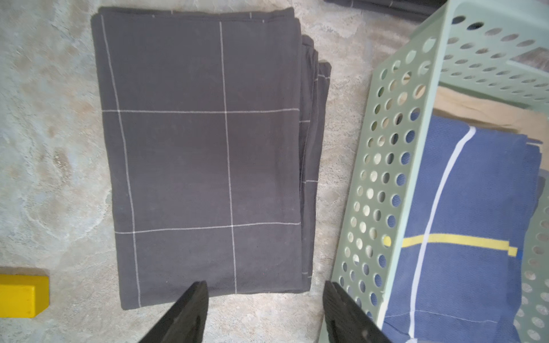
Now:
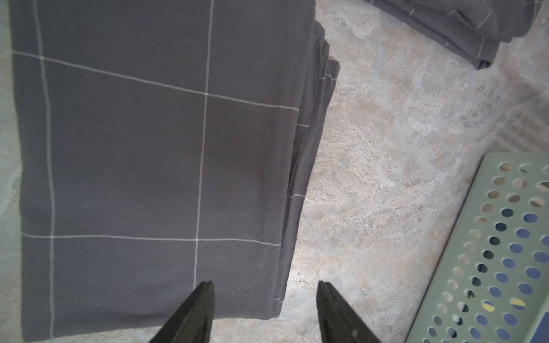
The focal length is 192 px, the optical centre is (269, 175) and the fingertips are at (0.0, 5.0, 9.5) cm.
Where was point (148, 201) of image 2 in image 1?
[194, 199]
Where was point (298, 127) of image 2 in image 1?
[301, 123]
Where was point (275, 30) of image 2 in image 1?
[270, 52]
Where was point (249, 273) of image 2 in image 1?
[277, 251]
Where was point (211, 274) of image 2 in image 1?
[246, 254]
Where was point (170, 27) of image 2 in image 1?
[195, 70]
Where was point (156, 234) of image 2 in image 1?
[202, 224]
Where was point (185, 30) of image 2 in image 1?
[205, 69]
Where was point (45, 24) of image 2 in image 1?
[119, 89]
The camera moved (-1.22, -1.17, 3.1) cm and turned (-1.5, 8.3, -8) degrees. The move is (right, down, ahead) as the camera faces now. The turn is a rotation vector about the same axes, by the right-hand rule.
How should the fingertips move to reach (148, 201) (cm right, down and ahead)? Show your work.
Same point in image 1: (194, 199)
Lens distortion: small
Corrected for the turn = (194, 199) rotated by (1.5, -8.3, 8) degrees = (158, 182)
Disparity in y = 182 − 201 = -19 px
Pixels from centre = 182 − 175 = 7 px
Depth = (focal length × move down − pixels from centre × move ahead) / disparity = (192 × (-1.17) − 7 × 3.1) / (-19) = (-224.64 − 21.7) / (-19) = -246.34 / (-19) = 13.0 cm
Right of the camera = (x − centre x) × depth / focal length = (148 − 269) × 13.0 / 192 = -8.2 cm
Down from the camera = (y − centre y) × depth / focal length = (201 − 175) × 13.0 / 192 = 1.8 cm
From the fingertips = (right, down, depth) − fingertips = (-8.2, 1.8, 13.0) − (0.0, 5.0, 9.5) = (-8.2, -3.2, 3.5) cm
Would the fingertips close on that exact spot? no
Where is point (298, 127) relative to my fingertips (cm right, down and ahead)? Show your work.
Same point in image 1: (301, 123)
Lens distortion: small
Corrected for the turn = (301, 123) rotated by (1.5, -8.3, 8) degrees = (280, 121)
Disparity in x = 280 − 298 = -18 px
Pixels from centre = 280 − 269 = 11 px
Depth = (focal length × move right − pixels from centre × move ahead) / disparity = (192 × (-1.22) − 11 × 3.1) / (-18) = (-234.24 − 34.1) / (-18) = -268.34 / (-18) = 14.9 cm
Right of the camera ≈ 2.2 cm
Down from the camera ≈ -3.5 cm
From the fingertips = (right, down, depth) − fingertips = (2.2, -3.5, 14.9) − (0.0, 5.0, 9.5) = (2.2, -8.5, 5.4) cm
Would the fingertips close on that exact spot? no
